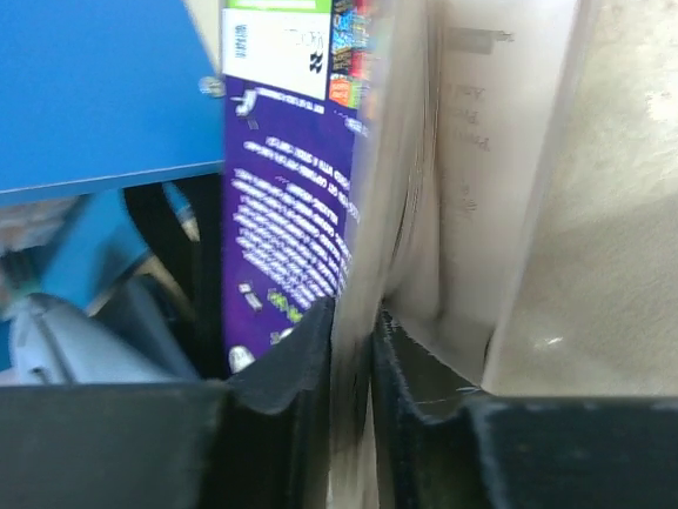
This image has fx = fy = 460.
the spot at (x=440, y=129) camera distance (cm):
13.7
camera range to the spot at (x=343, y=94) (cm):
13.7
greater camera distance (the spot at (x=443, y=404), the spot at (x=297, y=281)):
spot at (x=297, y=281)
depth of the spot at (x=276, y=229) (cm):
17.7
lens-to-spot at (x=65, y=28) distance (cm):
17.9
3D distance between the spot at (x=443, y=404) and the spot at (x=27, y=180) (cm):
15.2
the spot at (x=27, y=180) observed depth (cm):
15.4
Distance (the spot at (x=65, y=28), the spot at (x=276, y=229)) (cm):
11.2
